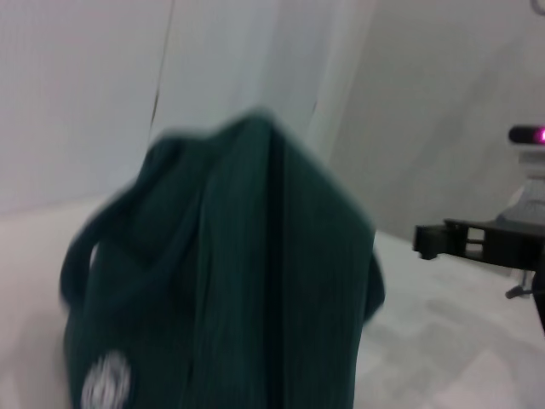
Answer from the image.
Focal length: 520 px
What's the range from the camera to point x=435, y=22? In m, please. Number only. 1.48
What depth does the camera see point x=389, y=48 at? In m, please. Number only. 1.51
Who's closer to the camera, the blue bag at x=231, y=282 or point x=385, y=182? blue bag at x=231, y=282
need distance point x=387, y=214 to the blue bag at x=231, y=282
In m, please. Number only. 1.38
